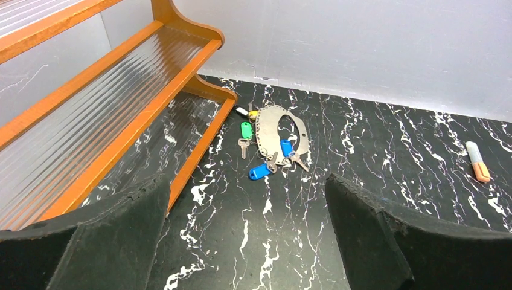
1. What left-right shift would put the TCP in line with the keys near (259, 172), in cm? Answer in a sentence.
The side-to-side move that centers the gripper on the keys near (259, 172) is 1.9 centimetres to the right.
2. how far do the fingers have to go forward to get to the keys near (259, 172)
I need it in cm. Answer in a sentence.
The forward distance from the fingertips along the gripper's axis to the keys near (259, 172) is 20.2 centimetres.
